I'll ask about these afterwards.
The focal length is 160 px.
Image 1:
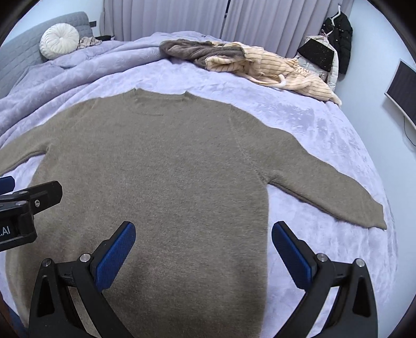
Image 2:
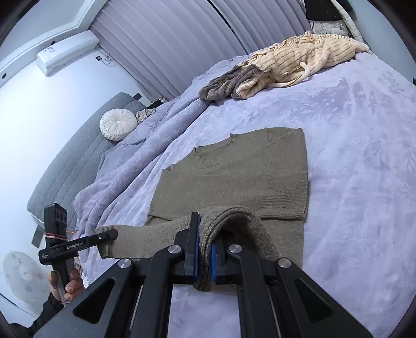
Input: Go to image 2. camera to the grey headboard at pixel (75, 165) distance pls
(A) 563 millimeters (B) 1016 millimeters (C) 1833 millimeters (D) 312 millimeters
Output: B
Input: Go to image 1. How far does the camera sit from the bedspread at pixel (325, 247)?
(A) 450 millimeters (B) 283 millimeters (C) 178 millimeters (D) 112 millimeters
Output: C
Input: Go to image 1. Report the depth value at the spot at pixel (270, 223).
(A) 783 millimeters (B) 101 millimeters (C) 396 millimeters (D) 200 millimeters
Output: D
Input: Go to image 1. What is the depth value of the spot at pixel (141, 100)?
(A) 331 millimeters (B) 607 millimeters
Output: A
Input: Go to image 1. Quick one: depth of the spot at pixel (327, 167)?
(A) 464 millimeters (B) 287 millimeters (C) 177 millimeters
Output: B
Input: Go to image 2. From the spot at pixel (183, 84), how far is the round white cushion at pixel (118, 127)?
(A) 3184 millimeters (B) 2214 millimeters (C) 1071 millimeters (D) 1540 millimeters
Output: C
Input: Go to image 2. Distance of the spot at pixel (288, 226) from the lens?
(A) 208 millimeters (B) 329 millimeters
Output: A
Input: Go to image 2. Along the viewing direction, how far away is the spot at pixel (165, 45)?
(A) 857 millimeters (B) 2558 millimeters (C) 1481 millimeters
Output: C
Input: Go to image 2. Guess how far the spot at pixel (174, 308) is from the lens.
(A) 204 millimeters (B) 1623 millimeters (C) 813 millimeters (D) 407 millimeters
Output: A
